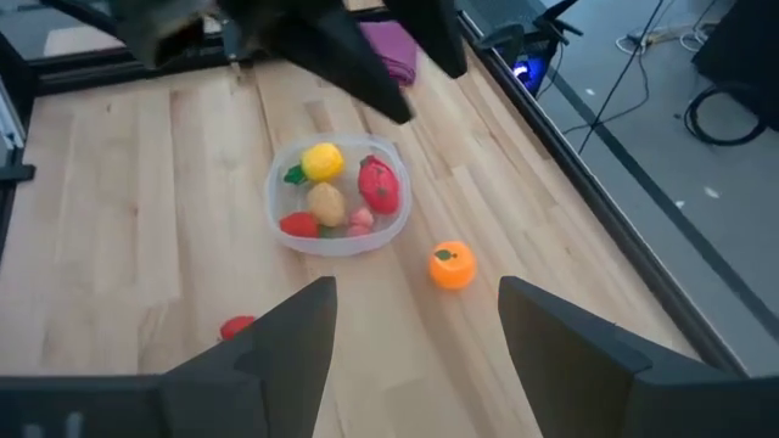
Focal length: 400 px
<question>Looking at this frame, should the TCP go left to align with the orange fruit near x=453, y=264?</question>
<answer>No</answer>
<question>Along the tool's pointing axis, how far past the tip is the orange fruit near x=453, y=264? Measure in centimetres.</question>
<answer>29.2 centimetres</answer>
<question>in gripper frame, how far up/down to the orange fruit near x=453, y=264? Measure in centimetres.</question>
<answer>14.0 centimetres down</answer>
